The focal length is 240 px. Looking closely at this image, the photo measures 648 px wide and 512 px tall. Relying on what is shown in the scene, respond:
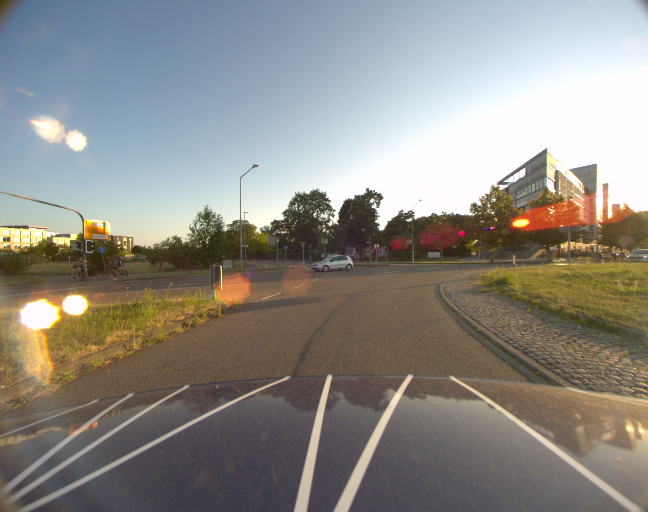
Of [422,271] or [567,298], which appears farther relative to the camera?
[422,271]

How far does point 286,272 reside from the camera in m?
23.8

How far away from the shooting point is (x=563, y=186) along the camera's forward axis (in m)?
70.9

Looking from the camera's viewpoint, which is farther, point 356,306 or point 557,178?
point 557,178

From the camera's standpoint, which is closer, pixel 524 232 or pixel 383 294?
pixel 383 294

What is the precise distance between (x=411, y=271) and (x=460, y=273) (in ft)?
11.8

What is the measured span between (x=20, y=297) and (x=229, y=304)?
12.0 metres

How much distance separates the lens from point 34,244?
79684mm

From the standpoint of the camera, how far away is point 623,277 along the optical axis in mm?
9928

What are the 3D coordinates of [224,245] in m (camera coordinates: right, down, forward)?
(-12.57, -1.29, 30.26)

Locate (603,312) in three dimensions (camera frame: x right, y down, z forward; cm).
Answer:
(603, 122, 498)

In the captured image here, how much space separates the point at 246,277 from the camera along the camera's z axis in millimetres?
19236

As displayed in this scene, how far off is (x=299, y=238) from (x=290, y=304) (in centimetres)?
6493

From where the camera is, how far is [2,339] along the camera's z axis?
443cm

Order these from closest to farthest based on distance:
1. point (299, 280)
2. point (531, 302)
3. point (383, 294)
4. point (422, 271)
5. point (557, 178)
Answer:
point (531, 302) → point (383, 294) → point (299, 280) → point (422, 271) → point (557, 178)

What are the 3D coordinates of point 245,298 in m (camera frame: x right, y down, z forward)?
(-3.05, 1.67, 9.36)

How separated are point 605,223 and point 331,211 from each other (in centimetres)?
6372

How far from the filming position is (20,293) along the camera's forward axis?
13075 mm

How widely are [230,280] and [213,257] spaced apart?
14.9m

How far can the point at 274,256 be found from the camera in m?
71.8

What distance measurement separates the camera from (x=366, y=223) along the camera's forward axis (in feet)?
167

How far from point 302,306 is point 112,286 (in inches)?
602

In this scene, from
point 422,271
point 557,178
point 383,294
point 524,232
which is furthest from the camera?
point 557,178
